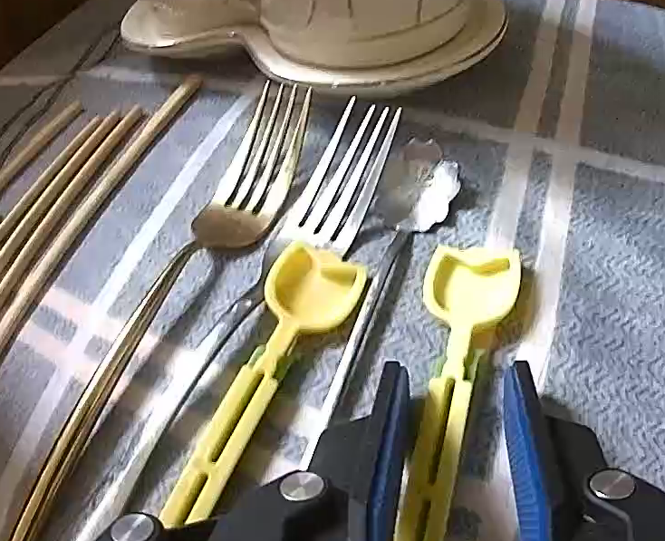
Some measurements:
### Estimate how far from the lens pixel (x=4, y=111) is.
around 10.3 inches

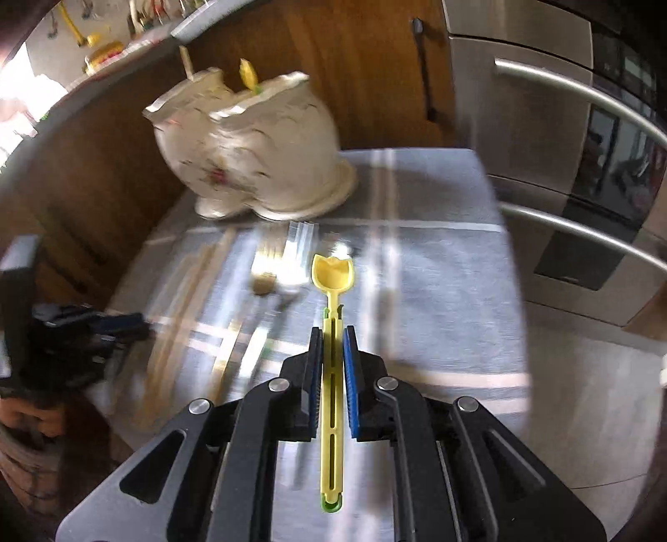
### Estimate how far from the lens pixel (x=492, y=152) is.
around 11.4 inches

